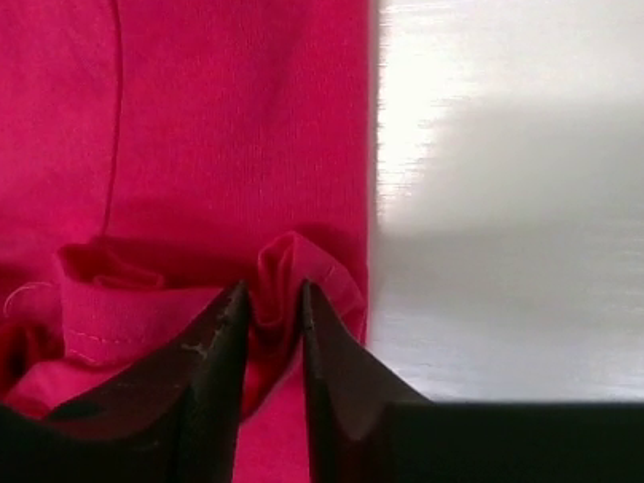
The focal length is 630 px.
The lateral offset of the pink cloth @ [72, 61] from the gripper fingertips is 55 mm left.
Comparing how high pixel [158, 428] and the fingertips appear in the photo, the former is lower.
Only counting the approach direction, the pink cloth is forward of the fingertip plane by 58 mm.
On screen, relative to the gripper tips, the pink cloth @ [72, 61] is higher.
